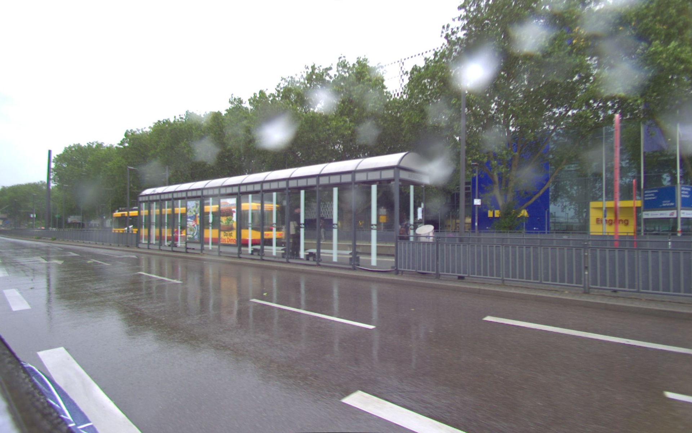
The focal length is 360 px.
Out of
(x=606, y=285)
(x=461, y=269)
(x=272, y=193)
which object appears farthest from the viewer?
(x=272, y=193)

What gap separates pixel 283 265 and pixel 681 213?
2653 cm

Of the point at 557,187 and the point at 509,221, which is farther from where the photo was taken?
the point at 557,187

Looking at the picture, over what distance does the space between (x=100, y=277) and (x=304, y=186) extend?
6.33 meters

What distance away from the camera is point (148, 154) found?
5669 centimetres

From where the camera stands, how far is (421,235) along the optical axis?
8.85 meters

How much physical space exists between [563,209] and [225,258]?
163ft

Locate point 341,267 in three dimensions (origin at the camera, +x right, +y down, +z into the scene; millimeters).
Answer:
(34, 1429, 10130)

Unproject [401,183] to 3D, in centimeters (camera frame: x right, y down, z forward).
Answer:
(185, -94, 1097)

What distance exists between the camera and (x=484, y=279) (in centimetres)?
770

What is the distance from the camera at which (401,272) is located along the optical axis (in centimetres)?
916

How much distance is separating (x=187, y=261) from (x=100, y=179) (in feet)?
245

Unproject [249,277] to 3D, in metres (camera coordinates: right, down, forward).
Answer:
(-3.17, 2.12, 12.59)

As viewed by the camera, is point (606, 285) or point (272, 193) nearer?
point (606, 285)

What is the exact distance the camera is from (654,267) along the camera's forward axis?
5.83m

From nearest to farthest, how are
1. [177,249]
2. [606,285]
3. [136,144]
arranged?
1. [606,285]
2. [177,249]
3. [136,144]

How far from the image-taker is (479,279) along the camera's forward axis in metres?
7.72

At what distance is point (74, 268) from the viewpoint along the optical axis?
12.6 meters

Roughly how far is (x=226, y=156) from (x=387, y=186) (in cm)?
4153

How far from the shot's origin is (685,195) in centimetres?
2346

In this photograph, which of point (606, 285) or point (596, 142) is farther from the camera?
point (596, 142)

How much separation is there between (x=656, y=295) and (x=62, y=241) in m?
37.6

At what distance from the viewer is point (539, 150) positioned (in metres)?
28.8
